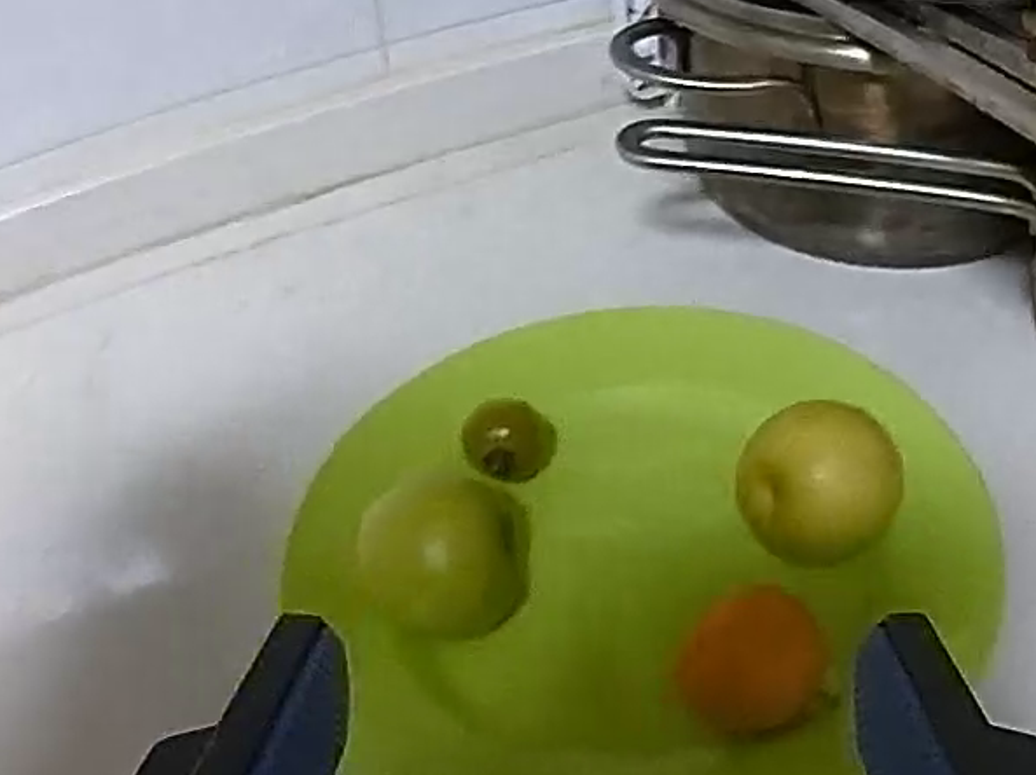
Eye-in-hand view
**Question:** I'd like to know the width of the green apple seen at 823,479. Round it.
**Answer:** Close to 0.05 m.

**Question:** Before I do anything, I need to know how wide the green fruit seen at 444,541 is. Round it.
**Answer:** I'd say 0.05 m.

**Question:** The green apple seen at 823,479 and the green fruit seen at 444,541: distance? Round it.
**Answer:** Roughly 0.11 m in a straight line.

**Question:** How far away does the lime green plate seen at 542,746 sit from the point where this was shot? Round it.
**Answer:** It's 0.28 m away.

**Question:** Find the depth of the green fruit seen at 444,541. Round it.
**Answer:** I'd estimate 0.29 m.

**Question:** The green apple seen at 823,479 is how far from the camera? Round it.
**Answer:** The depth is 0.30 m.

